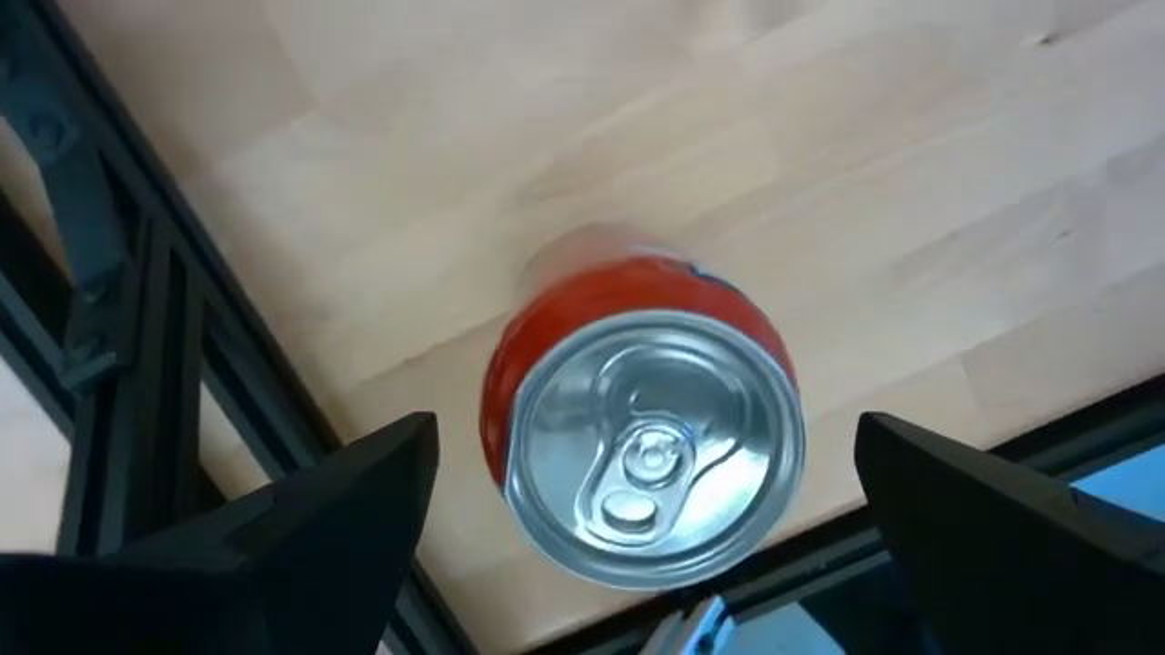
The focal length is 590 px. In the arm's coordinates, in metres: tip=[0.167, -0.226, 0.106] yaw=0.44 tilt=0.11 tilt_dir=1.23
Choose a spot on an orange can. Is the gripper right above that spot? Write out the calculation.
Orange can: pixel (638, 457)
Where the gripper would land: (642, 436)
Gap right in the picture ~ -0.002 m
Gap up in the picture ~ -0.001 m
Picture right, in the arm's axes = (cos(yaw), sin(yaw)) = (cos(0.44), sin(0.44)) = (0.905, 0.426)
Picture up, in the arm's axes = (-sin(yaw), cos(yaw)) = (-0.426, 0.905)
Move = gap right * picture right + gap up * picture up = -0.002 * (0.905, 0.426) + (-0.001) * (-0.426, 0.905) = (-0.001, -0.002) m
New position = tip + move = (0.167, -0.226) + (-0.001, -0.002) = (0.166, -0.228) m
Distance to move = sqrt((-0.001)**2 + (-0.002)**2) = 0.002 m
Lined up (within 0.02 m)? 0.002 < 0.02, so yes
